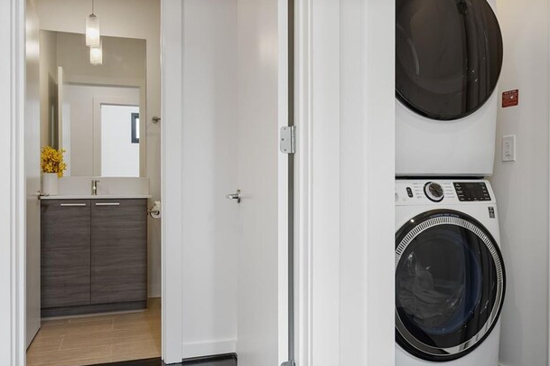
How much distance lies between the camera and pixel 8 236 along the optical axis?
1349 mm

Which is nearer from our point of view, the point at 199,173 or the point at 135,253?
the point at 199,173

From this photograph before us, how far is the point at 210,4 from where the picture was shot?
2.56 meters

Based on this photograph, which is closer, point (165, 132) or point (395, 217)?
point (395, 217)

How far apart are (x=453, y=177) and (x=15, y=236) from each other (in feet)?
5.46

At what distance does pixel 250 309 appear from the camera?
1873 mm

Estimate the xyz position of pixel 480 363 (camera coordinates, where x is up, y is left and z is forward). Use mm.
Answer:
(-744, -845, 1717)

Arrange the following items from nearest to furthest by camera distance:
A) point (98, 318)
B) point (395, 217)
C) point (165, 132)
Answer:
point (395, 217)
point (165, 132)
point (98, 318)

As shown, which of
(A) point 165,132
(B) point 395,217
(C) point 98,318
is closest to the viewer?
(B) point 395,217

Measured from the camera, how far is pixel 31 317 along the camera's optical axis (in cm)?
272

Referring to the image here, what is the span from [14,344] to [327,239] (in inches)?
42.0

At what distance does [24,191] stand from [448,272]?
160cm

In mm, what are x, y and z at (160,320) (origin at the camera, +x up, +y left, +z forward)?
(-1044, 872, 3200)

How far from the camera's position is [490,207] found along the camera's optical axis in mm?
1737

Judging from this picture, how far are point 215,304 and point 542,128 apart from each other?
6.48ft

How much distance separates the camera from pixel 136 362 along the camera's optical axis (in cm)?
241

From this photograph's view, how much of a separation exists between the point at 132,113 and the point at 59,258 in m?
1.39

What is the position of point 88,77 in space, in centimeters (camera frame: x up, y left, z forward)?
(94, 165, 376)

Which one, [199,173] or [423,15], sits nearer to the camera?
[423,15]

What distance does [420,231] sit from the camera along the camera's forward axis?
1.61 m

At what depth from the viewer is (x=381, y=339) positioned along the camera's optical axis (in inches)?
57.6

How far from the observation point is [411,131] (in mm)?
1670

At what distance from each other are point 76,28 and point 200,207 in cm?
221
